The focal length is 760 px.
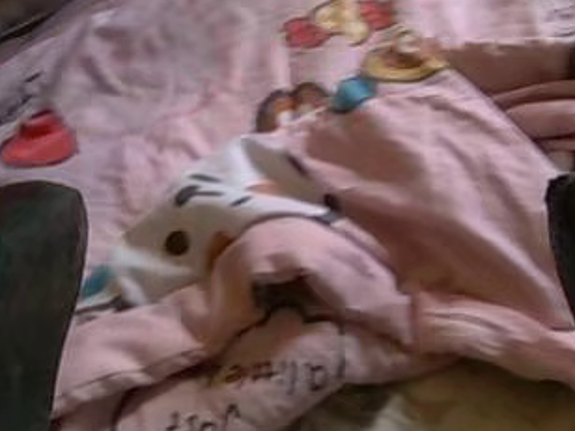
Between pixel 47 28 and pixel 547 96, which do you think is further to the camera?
pixel 47 28

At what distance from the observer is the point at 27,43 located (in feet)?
2.476

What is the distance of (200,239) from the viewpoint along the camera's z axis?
463 mm

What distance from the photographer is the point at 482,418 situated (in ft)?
1.344

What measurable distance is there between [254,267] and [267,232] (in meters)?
0.027

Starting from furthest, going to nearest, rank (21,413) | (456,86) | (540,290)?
(456,86), (540,290), (21,413)

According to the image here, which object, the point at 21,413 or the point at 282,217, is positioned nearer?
the point at 21,413

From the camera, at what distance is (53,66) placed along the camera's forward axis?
0.676 metres

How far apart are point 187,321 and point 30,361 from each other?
1.187 feet

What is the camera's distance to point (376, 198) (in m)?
0.468

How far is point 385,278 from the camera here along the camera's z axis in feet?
1.441

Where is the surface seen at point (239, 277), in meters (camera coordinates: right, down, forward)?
(-0.028, 0.035, 0.421)

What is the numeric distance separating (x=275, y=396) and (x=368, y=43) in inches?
14.39

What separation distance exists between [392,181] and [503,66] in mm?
127

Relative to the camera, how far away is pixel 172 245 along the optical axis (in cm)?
47.7

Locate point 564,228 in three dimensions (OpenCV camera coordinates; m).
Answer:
(0.038, 0.002, 0.101)

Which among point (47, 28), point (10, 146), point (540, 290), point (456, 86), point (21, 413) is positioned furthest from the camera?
point (47, 28)

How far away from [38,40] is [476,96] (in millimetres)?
463

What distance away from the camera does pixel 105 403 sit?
0.426 meters

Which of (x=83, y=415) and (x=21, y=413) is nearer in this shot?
(x=21, y=413)

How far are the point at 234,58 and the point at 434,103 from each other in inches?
10.00

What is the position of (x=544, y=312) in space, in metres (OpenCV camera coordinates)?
(0.140, 0.053, 0.405)

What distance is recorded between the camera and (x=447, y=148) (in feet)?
1.515
